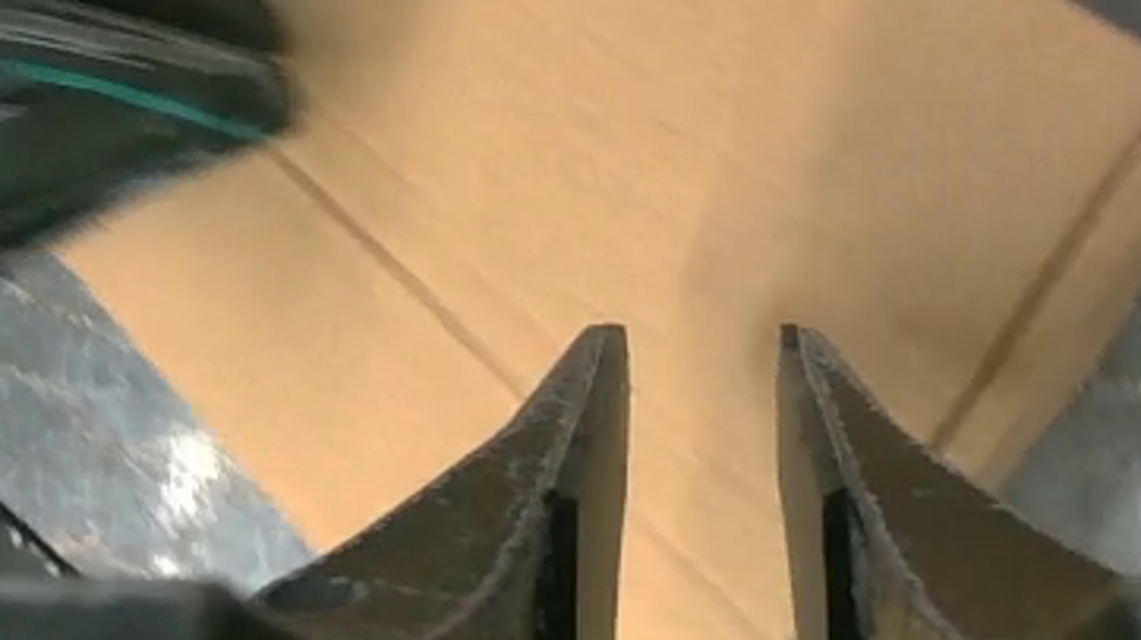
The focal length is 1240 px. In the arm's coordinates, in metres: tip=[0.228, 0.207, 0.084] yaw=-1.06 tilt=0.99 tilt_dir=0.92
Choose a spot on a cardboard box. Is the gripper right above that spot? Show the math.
Cardboard box: pixel (635, 67)
Where the gripper would land: (776, 336)
Gap right in the image ≈ -0.022 m
Gap up in the image ≈ 0.038 m
Image right, in the arm's axes = (cos(yaw), sin(yaw)) = (cos(-1.06), sin(-1.06)) = (0.489, -0.872)
Image up, in the arm's axes = (-sin(yaw), cos(yaw)) = (0.872, 0.489)
Move = gap right * image right + gap up * image up = -0.022 * (0.489, -0.872) + 0.038 * (0.872, 0.489) = (0.022, 0.038) m
Target = tip + move = (0.228, 0.207) + (0.022, 0.038) = (0.250, 0.245) m
Distance to move = sqrt(0.022^2 + 0.038^2) = 0.044 m
Lined up (within 0.02 m)? 0.044 >= 0.02, so no
